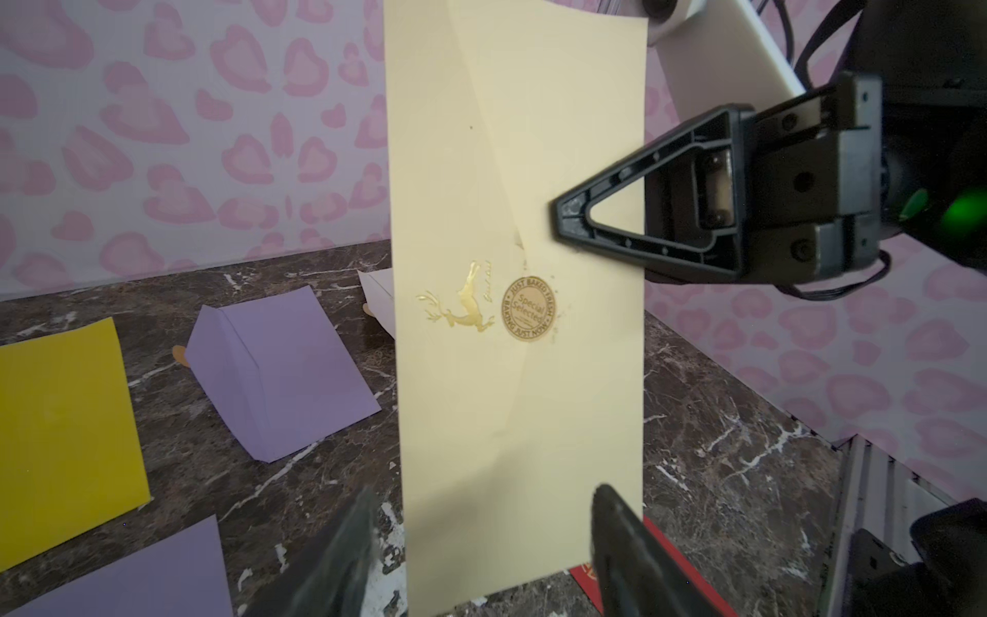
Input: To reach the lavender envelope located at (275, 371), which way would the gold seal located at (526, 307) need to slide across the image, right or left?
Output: Left
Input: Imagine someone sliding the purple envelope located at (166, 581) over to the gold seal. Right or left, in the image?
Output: Right
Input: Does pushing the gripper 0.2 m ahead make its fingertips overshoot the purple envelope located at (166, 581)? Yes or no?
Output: Yes
